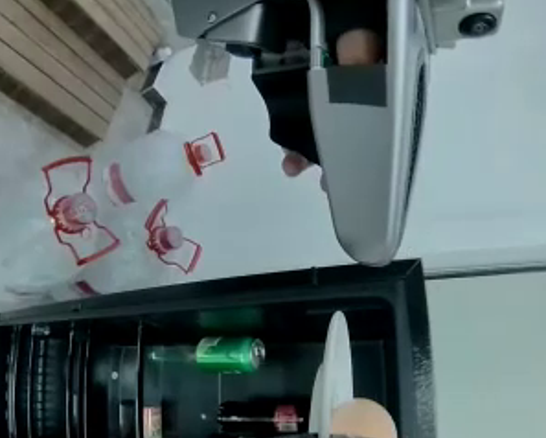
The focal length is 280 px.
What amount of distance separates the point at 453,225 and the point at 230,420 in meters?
0.740

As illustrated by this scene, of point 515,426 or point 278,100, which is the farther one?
point 515,426

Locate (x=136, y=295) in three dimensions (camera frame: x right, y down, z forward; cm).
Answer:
(-19.3, 9.8, 37.0)

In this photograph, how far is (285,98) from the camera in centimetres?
15.1

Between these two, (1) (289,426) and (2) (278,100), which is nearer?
(2) (278,100)

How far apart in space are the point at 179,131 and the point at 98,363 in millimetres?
1118

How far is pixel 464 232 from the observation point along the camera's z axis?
653 mm

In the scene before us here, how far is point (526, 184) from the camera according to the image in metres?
0.642

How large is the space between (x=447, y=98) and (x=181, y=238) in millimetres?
1036

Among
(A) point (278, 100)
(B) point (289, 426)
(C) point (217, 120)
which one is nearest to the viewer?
(A) point (278, 100)

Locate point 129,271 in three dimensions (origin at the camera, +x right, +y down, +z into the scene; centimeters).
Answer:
(-39.9, 12.8, 74.0)

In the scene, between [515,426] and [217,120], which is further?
[217,120]

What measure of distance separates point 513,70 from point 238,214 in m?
1.247

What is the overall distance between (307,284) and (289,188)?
0.739m

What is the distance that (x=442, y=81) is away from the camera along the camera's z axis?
3.156 ft

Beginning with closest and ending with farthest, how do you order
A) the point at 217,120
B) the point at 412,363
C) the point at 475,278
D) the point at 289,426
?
the point at 412,363
the point at 289,426
the point at 475,278
the point at 217,120

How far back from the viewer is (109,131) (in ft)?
4.233

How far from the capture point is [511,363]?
593 millimetres

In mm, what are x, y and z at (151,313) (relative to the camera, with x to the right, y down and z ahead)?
(-166, 119, 351)

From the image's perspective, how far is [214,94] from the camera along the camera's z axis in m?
1.456

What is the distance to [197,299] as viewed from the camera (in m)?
0.326

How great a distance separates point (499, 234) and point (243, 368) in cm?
72.6

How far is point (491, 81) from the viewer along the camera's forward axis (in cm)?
88.1
